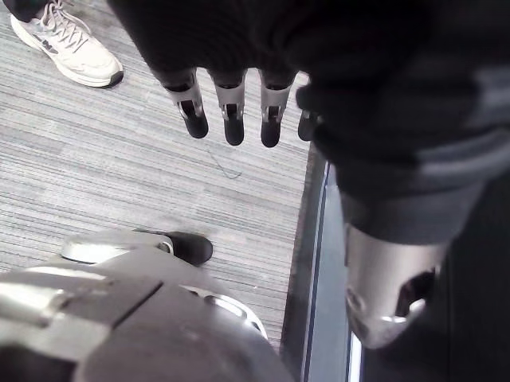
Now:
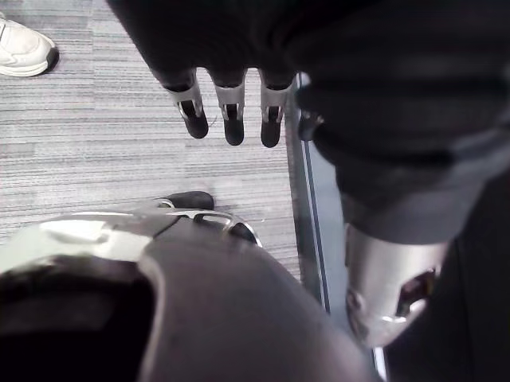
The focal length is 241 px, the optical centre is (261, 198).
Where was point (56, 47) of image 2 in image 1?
[123, 71]
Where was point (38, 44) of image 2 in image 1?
[109, 64]
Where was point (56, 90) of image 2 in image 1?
[106, 105]
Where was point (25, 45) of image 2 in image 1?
[97, 61]
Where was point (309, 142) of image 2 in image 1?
[324, 224]
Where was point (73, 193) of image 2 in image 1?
[79, 201]
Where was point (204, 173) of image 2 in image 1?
[213, 220]
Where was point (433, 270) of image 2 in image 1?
on the gripper
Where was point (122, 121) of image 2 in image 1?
[155, 149]
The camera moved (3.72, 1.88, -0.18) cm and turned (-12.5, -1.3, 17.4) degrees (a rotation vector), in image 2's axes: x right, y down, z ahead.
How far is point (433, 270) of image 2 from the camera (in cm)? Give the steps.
In image 1: it moves with the camera, so can't triangulate
Depth by eye ~ 7.7 cm
